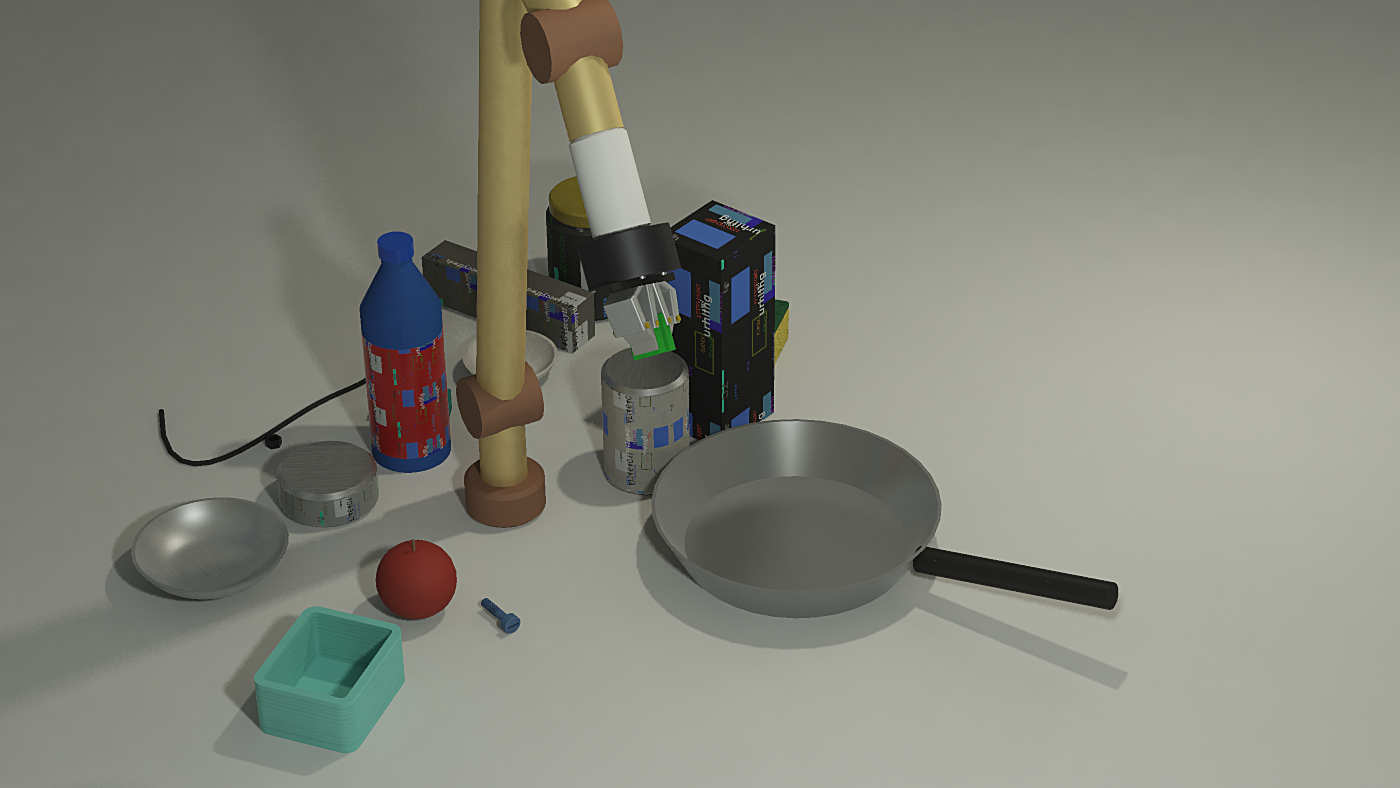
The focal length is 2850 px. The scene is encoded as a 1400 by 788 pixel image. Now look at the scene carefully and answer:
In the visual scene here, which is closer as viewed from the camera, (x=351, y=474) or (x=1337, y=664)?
(x=1337, y=664)

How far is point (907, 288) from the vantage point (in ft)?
8.883

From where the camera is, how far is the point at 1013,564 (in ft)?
7.415

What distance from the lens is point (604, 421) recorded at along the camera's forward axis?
7.939 ft

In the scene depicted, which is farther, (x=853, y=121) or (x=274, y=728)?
(x=853, y=121)

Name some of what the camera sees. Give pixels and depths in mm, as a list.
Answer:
- can (327, 483): 2397 mm
- box (545, 302): 2606 mm

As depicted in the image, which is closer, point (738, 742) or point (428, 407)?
point (738, 742)

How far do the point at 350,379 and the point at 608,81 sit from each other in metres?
0.651

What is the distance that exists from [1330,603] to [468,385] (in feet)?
2.376

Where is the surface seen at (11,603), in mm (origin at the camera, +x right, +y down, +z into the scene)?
(-562, 171, 2324)

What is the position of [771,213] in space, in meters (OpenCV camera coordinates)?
(0.071, -0.179, 2.823)

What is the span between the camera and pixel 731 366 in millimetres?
2453

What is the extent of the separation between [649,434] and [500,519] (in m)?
0.144

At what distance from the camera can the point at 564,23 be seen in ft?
6.586

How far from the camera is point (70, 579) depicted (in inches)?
92.48

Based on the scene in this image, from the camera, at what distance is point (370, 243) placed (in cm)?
278.2

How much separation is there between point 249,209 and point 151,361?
27.6 centimetres

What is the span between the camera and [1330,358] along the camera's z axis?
8.544ft
